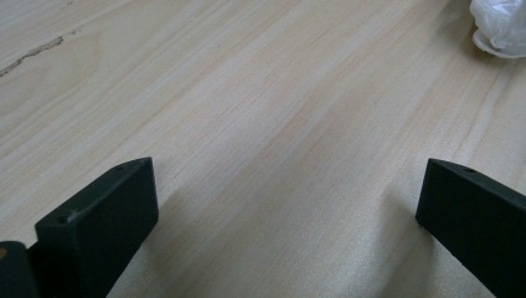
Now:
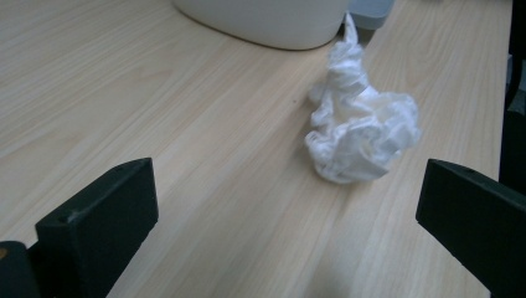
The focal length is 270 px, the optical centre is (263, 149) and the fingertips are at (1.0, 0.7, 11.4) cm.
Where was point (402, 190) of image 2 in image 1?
out of view
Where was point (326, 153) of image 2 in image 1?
[503, 15]
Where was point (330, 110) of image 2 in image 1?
out of view
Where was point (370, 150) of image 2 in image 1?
out of view
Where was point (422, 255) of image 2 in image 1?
out of view
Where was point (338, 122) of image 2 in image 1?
out of view
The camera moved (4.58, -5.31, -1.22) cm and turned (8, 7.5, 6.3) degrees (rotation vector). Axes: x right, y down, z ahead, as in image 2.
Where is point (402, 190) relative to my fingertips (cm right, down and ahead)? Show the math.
Same point in image 1: out of view, so can't triangulate
Depth by eye: about 16.2 cm
Right of the camera = (x - centre x) * depth / focal length = (402 - 263) * 16.2 / 270 = 8.3 cm
Down from the camera = (y - centre y) * depth / focal length = (190 - 149) * 16.2 / 270 = 2.5 cm
From the fingertips = (right, down, depth) - fingertips = (8.3, 2.5, 16.2) - (1.0, 0.7, 11.4) = (7.3, 1.8, 4.8) cm
If I closed now, would that point be between the fingertips? no
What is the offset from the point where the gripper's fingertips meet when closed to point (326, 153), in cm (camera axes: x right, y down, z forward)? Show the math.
Same point in image 1: (503, 15)
Lens distortion: small
With the camera's turn undone = (503, 15) rotated by (-8, -7.5, -6.3) degrees = (424, 49)
Parallax in y = 49 - 153 = -104 px
Pixels from centre = 49 - 149 = -100 px
Depth = (focal length * move down - pixels from centre * move ahead) / parallax = (270 * (-5.31) - (-100) * (-1.22)) / (-104) = (-1433.7 - 122) / (-104) = -1555.7 / (-104) = 15.0 cm
Right of the camera = (x - centre x) * depth / focal length = (326 - 263) * 15.0 / 270 = 3.5 cm
Down from the camera = (y - centre y) * depth / focal length = (153 - 149) * 15.0 / 270 = 0.2 cm
From the fingertips = (right, down, depth) - fingertips = (3.5, 0.2, 15.0) - (1.0, 0.7, 11.4) = (2.5, -0.5, 3.6) cm
If I closed now, would that point be between the fingertips? no
